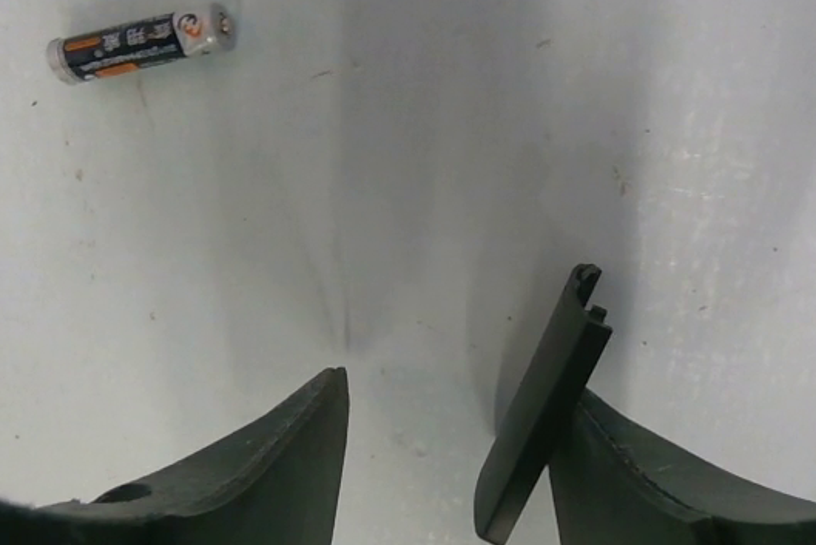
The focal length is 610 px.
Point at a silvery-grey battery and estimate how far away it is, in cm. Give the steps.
Position in the image: (199, 31)
Edge pixels: (50, 64), (235, 23)
Span in the image = sqrt((235 - 50)^2 + (64 - 23)^2) = 189 px
Physical span: about 4.3 cm
Depth = focal length * physical span / span in the image = 610 * 4.3 / 189 = 13.9 cm
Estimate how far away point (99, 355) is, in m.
0.173
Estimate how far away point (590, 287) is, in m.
0.137
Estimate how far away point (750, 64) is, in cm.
12.4
